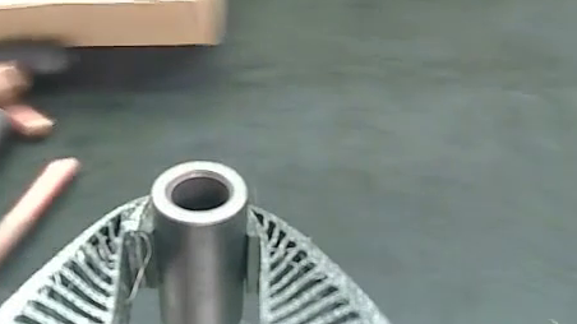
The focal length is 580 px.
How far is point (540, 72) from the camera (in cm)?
25.3
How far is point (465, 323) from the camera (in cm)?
21.7
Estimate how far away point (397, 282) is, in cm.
22.6
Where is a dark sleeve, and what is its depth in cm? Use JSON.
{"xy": [199, 264], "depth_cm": 11.5}
